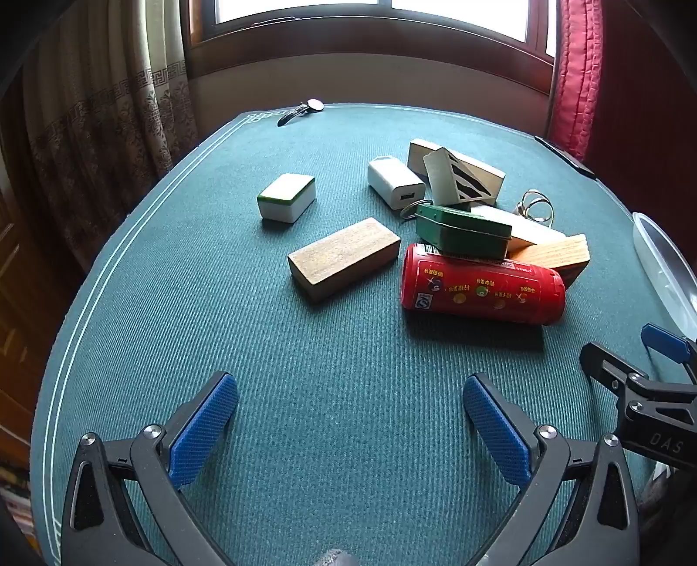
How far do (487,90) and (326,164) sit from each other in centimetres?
63.4

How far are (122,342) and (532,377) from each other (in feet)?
0.765

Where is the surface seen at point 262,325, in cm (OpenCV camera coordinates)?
(-4.3, 1.5, 12.9)

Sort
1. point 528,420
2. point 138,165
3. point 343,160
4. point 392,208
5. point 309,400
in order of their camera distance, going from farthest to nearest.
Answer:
point 138,165, point 343,160, point 392,208, point 309,400, point 528,420

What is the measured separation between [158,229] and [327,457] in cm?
22.0

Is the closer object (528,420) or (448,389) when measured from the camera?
(528,420)

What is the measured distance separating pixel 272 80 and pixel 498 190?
0.655m

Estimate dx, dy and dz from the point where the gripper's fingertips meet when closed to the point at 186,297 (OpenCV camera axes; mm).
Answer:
(-97, -33, 9)

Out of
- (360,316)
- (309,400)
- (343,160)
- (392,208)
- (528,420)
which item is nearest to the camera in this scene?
(528,420)

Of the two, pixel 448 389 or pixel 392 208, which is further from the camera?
pixel 392 208

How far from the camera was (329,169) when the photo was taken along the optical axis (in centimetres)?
23.2

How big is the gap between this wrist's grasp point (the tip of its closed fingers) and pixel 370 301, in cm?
3.4

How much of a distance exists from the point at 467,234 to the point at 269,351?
10.5 cm

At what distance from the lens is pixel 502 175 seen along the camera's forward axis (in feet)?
0.588

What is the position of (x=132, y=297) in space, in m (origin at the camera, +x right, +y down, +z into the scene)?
(-0.149, 0.002, 0.140)

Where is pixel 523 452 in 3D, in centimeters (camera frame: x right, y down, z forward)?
(5.2, 4.7, 5.7)

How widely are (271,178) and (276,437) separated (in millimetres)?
215

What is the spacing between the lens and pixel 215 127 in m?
0.594

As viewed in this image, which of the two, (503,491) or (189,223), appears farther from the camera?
(189,223)

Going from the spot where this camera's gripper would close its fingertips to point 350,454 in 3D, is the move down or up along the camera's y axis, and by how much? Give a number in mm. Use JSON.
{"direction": "down", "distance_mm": 28}

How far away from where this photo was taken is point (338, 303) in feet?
0.451

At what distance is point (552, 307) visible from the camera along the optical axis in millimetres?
108

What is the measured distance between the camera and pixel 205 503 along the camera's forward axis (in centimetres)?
7.4

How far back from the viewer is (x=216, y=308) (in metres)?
0.135

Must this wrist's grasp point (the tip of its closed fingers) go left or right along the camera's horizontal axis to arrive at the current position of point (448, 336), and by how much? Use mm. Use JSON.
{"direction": "right", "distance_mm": 49}

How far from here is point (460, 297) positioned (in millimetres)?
114

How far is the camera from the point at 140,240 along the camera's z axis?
0.178 metres
